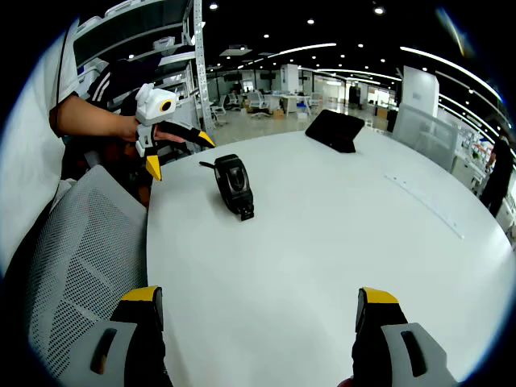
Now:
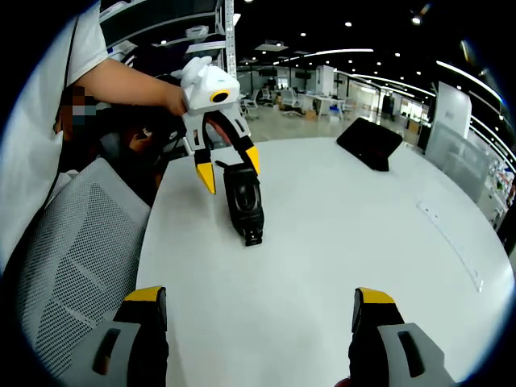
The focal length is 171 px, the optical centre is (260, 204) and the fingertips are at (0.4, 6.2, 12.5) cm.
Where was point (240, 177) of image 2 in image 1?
[231, 164]
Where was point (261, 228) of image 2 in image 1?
[251, 204]
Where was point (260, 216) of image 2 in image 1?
[250, 195]
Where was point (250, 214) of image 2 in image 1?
[241, 193]
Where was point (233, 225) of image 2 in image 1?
[227, 207]
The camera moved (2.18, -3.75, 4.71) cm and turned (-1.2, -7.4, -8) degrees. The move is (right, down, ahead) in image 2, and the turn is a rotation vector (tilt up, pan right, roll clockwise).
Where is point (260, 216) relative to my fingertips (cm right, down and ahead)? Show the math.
Match in image 1: (250, 195)
Lens distortion: small
Without the rotation = (250, 195) rotated by (1.2, 7.4, 8) degrees = (274, 192)
Disparity in y = 192 - 216 = -24 px
Pixels from centre = 192 - 204 = -12 px
Depth = (focal length · move down - pixels from centre · move ahead) / disparity = (171 · (-3.75) - (-12) · 4.71) / (-24) = (-641.25 - (-56.52)) / (-24) = -584.73 / (-24) = 24.4 cm
Right of the camera = (x - centre x) · depth / focal length = (260 - 260) · 24.4 / 171 = 0.0 cm
Down from the camera = (y - centre y) · depth / focal length = (216 - 204) · 24.4 / 171 = 1.7 cm
Offset = (right, down, depth) - fingertips = (0.0, 1.7, 24.4) - (0.4, 6.2, 12.5) = (-0.4, -4.5, 11.9) cm
Is that point where the fingertips would close? no
